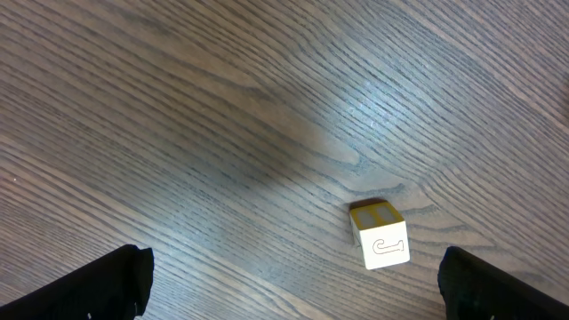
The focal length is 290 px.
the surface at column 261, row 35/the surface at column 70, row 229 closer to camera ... the surface at column 261, row 35
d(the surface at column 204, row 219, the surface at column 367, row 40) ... 16 centimeters
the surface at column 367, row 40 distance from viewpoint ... 18 centimeters
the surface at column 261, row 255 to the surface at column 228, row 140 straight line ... 9 centimeters
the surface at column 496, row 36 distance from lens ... 18 centimeters
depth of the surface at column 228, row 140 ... 19 centimeters
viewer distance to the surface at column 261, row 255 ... 22 centimeters
